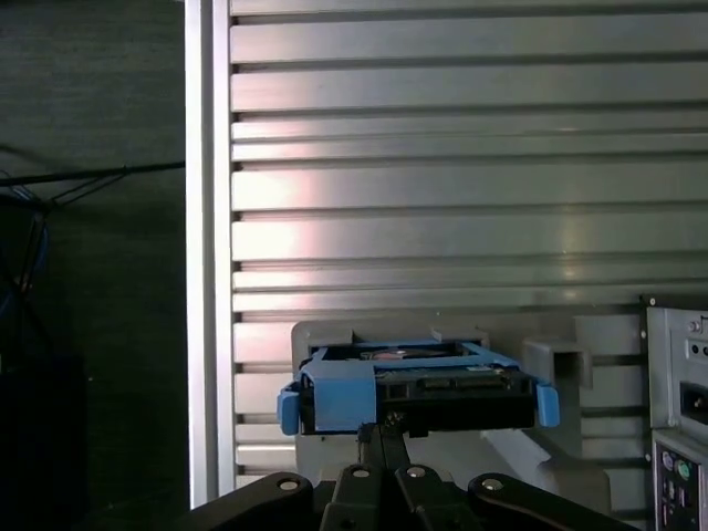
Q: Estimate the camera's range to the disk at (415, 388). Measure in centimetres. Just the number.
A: 18.8
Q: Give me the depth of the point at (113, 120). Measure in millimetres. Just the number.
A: 1215
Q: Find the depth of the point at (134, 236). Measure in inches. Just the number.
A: 46.9
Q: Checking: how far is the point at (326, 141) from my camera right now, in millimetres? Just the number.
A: 347
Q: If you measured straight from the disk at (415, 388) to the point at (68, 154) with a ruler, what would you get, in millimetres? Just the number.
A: 1378
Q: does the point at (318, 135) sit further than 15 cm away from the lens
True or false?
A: True
